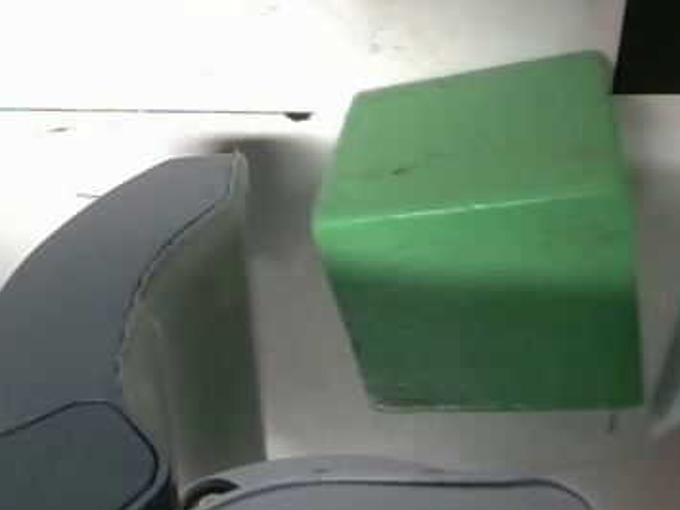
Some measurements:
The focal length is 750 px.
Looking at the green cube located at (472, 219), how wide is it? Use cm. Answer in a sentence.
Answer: The physical width of the green cube located at (472, 219) comes out to 3.8 cm.
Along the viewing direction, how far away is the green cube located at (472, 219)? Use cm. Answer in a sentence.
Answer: The z-distance from the camera to the green cube located at (472, 219) is 9.3 cm.
